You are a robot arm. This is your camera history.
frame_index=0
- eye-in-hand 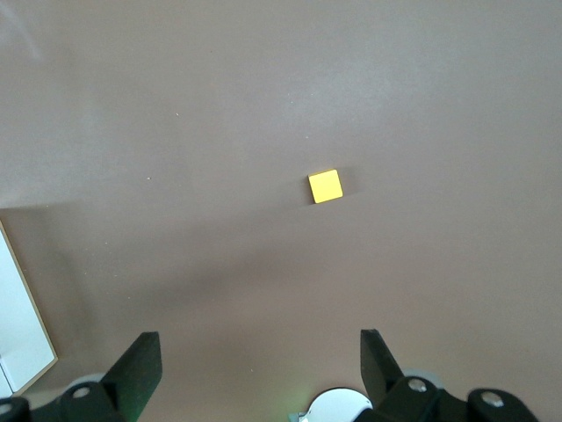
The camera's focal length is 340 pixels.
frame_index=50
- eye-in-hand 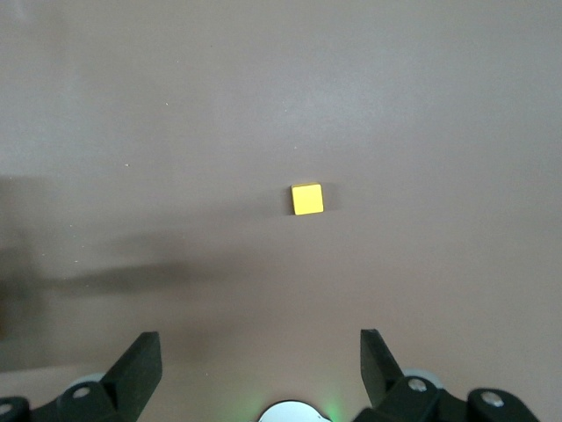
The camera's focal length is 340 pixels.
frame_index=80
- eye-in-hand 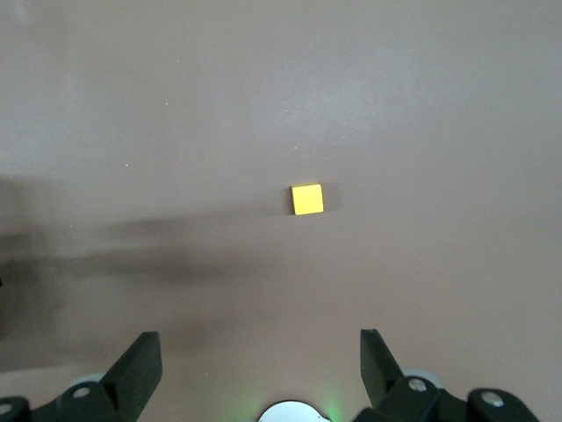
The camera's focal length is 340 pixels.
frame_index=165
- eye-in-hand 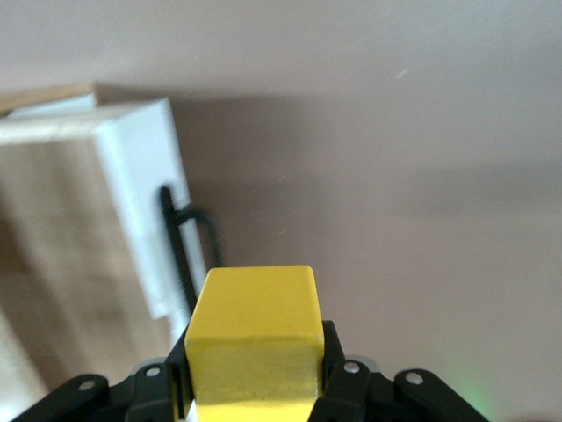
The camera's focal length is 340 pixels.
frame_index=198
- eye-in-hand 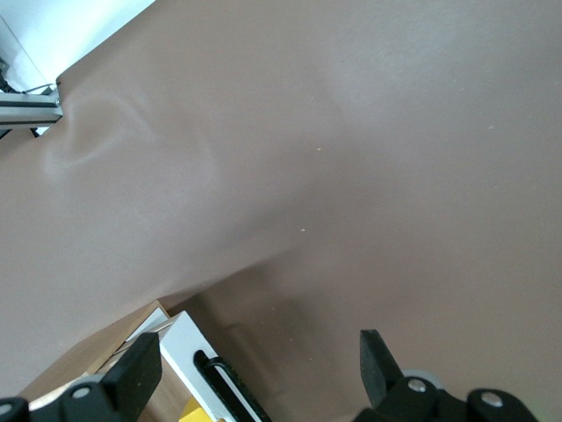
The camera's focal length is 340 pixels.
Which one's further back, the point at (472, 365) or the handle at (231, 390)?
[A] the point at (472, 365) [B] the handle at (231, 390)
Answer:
[A]
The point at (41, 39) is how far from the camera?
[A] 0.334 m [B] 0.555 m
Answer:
[B]
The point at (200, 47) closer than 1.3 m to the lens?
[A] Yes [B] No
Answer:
[A]
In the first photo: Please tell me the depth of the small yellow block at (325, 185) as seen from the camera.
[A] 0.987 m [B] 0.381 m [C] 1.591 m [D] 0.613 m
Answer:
[D]
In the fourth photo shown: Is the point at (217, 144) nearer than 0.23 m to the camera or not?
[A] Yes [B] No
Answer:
[B]
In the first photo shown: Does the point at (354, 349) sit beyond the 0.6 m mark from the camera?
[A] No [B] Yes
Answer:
[B]
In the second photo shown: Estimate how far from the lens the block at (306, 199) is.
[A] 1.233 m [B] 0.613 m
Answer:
[B]
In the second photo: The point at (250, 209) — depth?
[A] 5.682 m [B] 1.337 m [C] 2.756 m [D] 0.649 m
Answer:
[D]
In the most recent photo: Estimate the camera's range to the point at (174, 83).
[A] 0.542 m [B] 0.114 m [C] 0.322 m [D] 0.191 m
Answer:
[A]
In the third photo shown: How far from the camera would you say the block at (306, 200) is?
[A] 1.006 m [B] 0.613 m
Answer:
[B]
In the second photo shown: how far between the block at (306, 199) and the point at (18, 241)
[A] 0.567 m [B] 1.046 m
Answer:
[A]
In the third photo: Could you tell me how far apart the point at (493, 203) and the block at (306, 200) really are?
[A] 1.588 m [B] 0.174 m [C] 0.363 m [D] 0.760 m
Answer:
[C]
